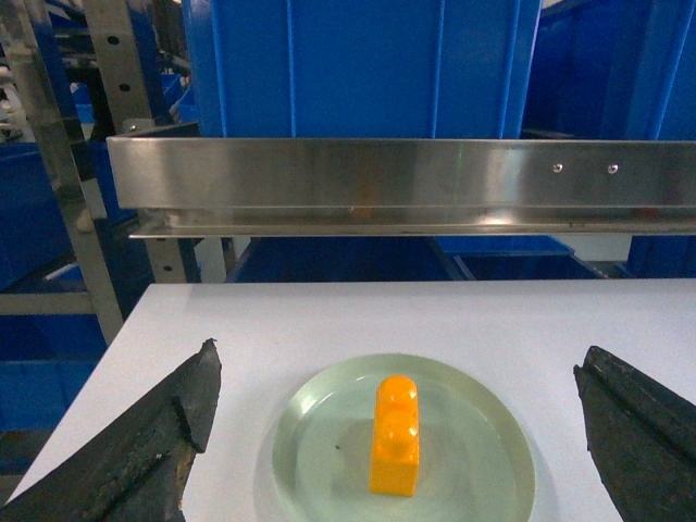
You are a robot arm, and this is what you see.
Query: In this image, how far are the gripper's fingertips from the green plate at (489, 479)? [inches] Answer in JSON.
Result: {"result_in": 10.0}
